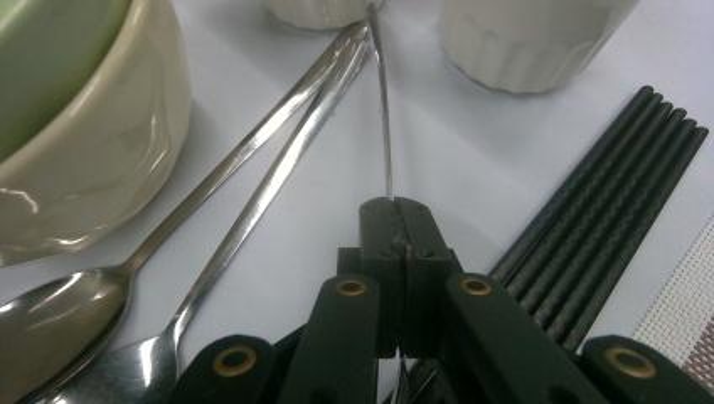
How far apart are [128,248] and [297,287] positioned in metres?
0.06

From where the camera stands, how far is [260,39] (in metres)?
0.16

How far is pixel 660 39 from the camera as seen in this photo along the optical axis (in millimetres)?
154

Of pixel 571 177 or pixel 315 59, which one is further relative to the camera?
pixel 315 59

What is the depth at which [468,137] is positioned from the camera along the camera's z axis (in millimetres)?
139

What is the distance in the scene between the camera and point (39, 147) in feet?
0.23

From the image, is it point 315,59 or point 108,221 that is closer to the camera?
point 108,221

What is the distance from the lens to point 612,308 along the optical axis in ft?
0.38

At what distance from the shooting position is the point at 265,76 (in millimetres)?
153

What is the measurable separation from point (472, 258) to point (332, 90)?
0.279ft

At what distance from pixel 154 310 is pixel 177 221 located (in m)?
0.03

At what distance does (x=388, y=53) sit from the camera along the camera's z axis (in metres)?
0.15

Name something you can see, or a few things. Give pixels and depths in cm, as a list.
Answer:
- thin metal utensil (383,108): 14.5 cm
- bowl (83,127): 7.5 cm
- white cups (527,39): 11.7 cm

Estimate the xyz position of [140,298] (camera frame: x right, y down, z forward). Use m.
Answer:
(-0.072, 0.032, 0.121)

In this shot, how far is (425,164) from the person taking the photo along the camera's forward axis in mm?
136

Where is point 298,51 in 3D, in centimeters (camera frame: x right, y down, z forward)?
(-2.5, -6.5, 15.7)

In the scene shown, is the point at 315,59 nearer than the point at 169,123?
No
